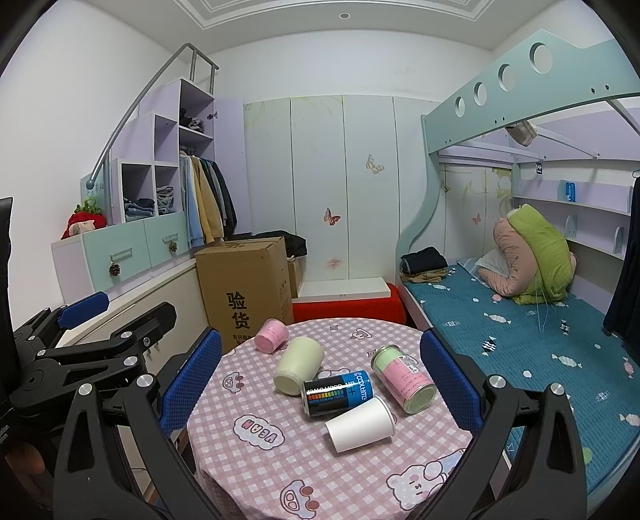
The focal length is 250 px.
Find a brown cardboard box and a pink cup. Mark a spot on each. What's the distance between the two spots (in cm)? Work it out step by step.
Brown cardboard box: pixel (294, 264), depth: about 165.0 cm
Pink cup: pixel (274, 333), depth: about 56.4 cm
Difference across the image: about 15.6 cm
Depth difference = 165.0 - 56.4 = 108.6 cm
Total distance = sqrt(difference across the image^2 + depth difference^2) = sqrt(15.6^2 + 108.6^2) = 109.7 cm
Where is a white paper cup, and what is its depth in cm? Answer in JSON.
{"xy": [370, 423], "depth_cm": 28.1}
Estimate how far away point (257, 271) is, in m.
1.196
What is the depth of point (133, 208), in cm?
87.7
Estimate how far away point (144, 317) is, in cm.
11.4
